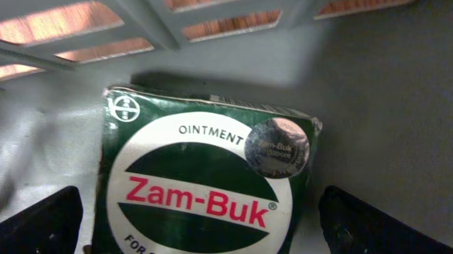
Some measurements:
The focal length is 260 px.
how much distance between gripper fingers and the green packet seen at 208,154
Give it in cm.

2.0 centimetres

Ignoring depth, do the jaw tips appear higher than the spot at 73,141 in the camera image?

no

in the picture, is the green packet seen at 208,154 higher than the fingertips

yes

